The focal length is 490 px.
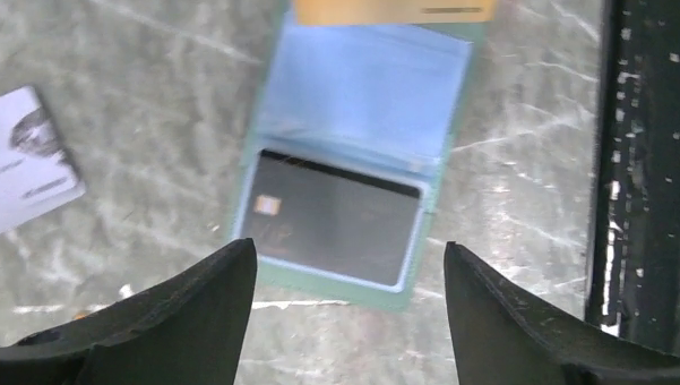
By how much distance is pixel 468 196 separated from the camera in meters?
0.261

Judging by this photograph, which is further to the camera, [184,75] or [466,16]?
[184,75]

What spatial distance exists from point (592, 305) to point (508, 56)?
0.486 feet

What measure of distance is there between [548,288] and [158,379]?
0.239 meters

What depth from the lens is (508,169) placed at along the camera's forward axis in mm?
259

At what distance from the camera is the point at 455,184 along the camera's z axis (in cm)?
26.0

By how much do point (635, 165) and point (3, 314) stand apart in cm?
35.3

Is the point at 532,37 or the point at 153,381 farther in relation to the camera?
the point at 532,37

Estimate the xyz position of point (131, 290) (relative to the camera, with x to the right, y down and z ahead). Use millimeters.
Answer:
(-112, 53, 270)

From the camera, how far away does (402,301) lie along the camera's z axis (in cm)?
26.9

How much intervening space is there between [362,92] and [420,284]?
109mm

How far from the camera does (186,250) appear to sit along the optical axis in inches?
10.51

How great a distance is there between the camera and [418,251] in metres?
0.262

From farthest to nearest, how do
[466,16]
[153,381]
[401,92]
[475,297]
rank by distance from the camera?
[401,92], [466,16], [475,297], [153,381]

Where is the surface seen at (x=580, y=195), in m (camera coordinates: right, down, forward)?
(0.133, 0.002, 0.260)

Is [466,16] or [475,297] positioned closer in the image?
[475,297]

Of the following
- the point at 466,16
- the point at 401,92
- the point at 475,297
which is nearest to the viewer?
the point at 475,297

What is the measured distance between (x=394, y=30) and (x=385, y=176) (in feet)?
0.240

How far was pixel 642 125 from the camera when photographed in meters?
0.253

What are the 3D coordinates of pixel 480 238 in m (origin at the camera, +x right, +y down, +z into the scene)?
(0.078, 0.025, 0.264)

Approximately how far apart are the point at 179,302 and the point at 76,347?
0.026 metres

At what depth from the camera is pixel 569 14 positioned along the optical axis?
9.69 inches

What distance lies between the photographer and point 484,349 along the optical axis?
0.093 metres
